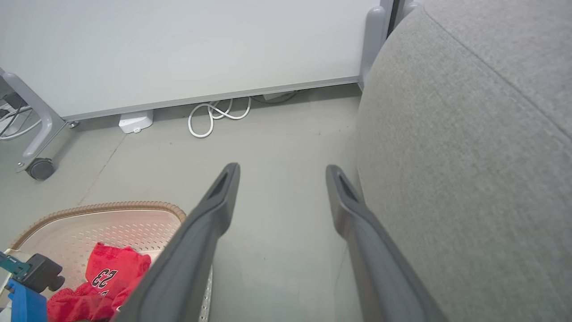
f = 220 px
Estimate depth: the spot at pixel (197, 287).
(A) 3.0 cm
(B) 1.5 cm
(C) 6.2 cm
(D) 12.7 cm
C
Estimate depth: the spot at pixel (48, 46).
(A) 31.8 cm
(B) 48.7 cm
B
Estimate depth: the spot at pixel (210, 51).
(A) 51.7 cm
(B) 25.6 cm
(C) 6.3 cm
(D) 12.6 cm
A
